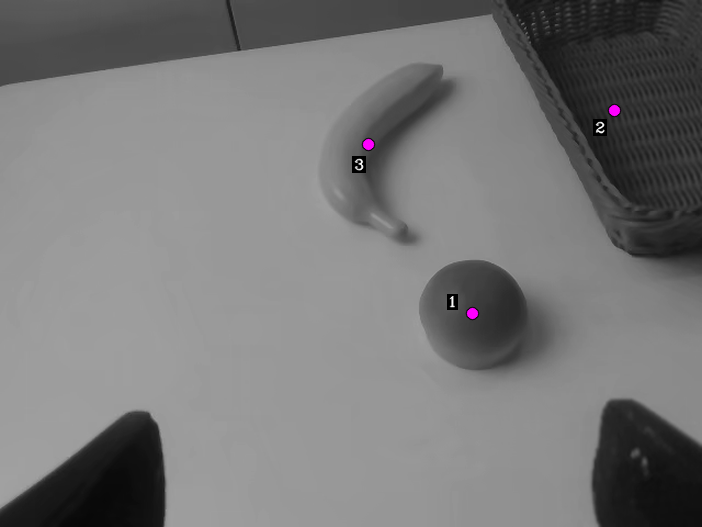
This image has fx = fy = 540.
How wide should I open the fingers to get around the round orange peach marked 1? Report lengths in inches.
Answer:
2.6 in
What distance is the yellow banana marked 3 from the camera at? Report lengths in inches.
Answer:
18.9 in
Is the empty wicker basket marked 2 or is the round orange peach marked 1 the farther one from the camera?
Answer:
The empty wicker basket
